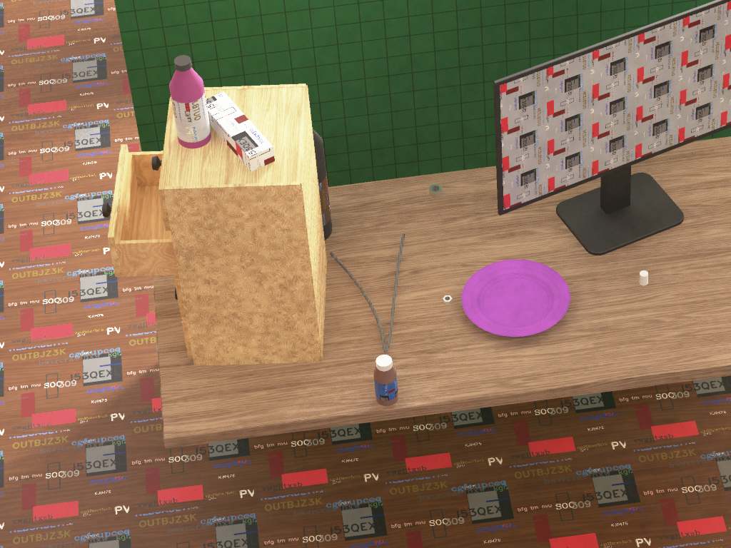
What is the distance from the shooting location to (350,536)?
16.280 ft

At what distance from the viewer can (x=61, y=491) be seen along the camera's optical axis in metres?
5.11

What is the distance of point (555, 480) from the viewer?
16.518 ft

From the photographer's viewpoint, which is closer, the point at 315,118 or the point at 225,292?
the point at 225,292

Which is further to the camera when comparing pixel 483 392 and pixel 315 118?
pixel 315 118

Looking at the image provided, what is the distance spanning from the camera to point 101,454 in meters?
5.18

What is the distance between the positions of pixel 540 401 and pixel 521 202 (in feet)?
2.84

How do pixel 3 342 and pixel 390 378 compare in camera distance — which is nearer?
pixel 390 378

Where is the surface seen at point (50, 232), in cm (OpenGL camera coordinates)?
(-78.6, 10.2, -570.9)

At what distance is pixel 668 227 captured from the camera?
15.013 ft

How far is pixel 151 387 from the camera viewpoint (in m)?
5.31

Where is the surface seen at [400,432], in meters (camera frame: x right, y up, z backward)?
(0.078, -0.357, -5.165)

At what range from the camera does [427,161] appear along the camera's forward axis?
5.05m

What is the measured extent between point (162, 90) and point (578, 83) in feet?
3.19

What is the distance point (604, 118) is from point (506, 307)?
1.352 ft

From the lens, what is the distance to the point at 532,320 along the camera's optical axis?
442.4 cm

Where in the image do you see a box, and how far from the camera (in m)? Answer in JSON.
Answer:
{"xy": [239, 132], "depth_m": 4.117}

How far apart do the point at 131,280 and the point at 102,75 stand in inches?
31.51
